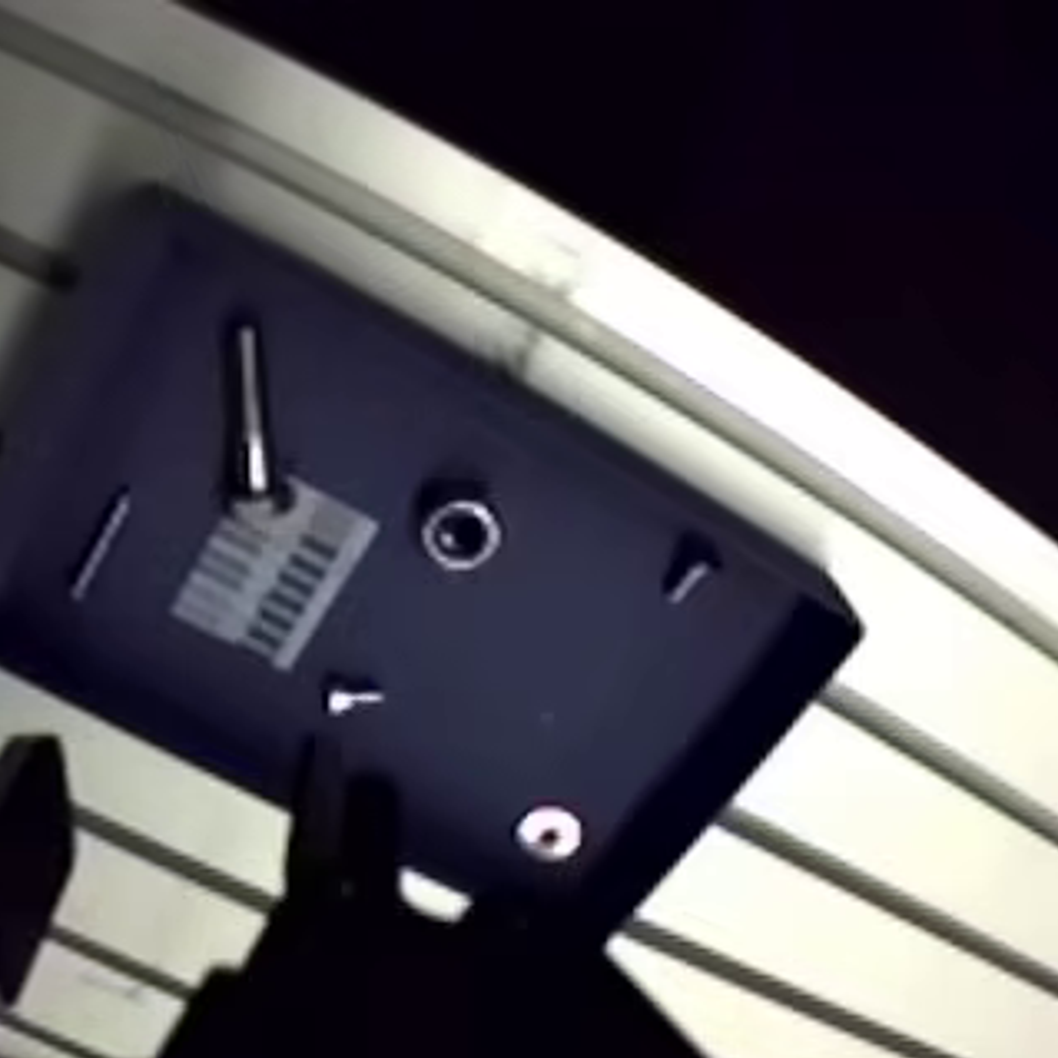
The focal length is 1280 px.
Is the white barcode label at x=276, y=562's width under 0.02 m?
no

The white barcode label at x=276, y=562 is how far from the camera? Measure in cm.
Around 33.2 cm.

